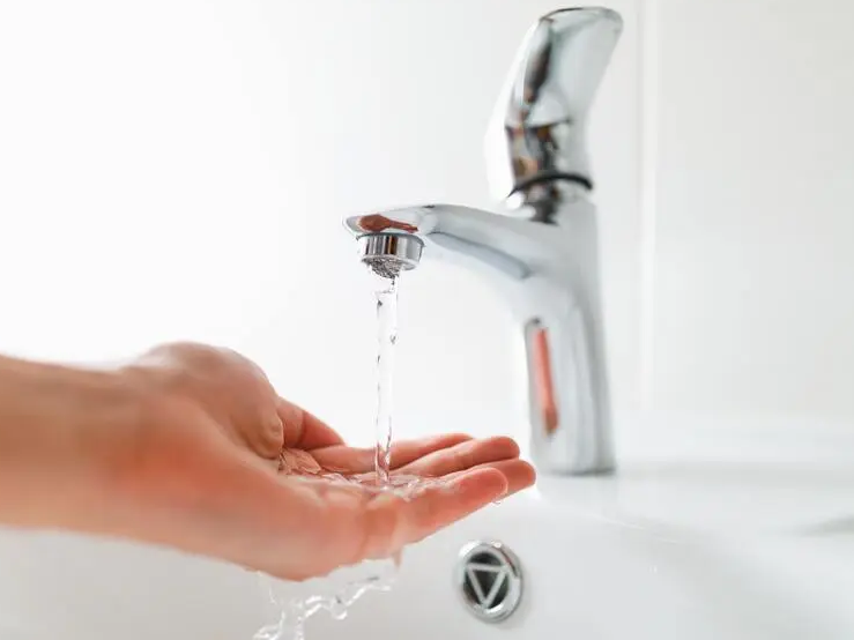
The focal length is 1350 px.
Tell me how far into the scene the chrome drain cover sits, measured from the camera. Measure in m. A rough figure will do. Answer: The chrome drain cover appears at a camera distance of 0.50 meters.
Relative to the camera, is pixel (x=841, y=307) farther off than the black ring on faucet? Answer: yes
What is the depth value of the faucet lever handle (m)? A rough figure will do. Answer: The faucet lever handle lies at roughly 0.51 meters from the camera.
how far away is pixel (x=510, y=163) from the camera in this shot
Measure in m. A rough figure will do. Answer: Relative to the camera, pixel (x=510, y=163) sits at a depth of 0.53 meters.
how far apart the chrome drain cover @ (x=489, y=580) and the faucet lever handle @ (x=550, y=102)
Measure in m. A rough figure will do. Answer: The distance from the chrome drain cover @ (x=489, y=580) to the faucet lever handle @ (x=550, y=102) is 0.18 meters.
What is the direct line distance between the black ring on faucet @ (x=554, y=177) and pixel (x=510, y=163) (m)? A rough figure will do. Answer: As the crow flies, the black ring on faucet @ (x=554, y=177) to pixel (x=510, y=163) is 0.02 meters.
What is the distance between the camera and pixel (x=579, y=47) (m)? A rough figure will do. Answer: Pixel (x=579, y=47) is at a depth of 0.50 meters.
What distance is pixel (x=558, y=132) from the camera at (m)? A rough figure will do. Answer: The distance between the camera and pixel (x=558, y=132) comes out to 0.52 meters.
